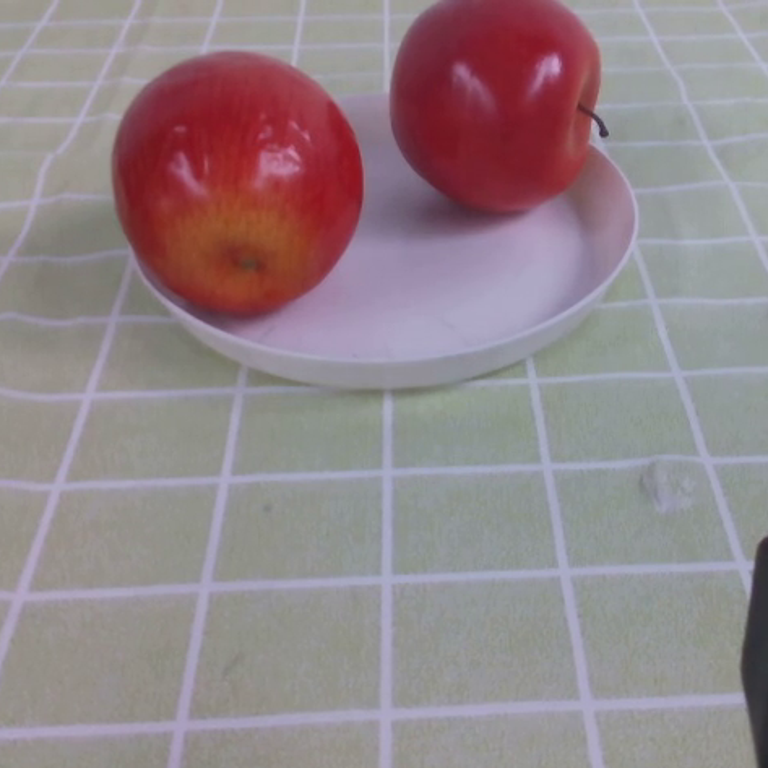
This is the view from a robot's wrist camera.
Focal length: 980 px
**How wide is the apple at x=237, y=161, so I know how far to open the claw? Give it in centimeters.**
Best guess: 8.1 centimeters.

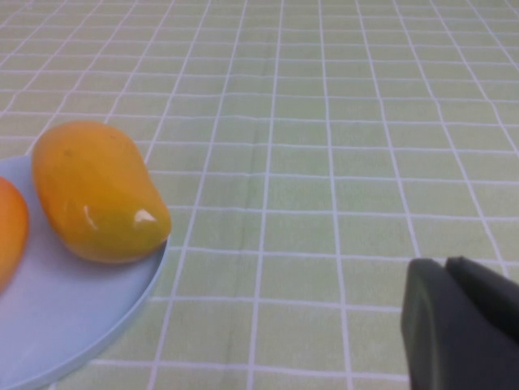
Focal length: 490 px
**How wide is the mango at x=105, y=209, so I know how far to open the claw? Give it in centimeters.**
Best guess: 6.5 centimeters.

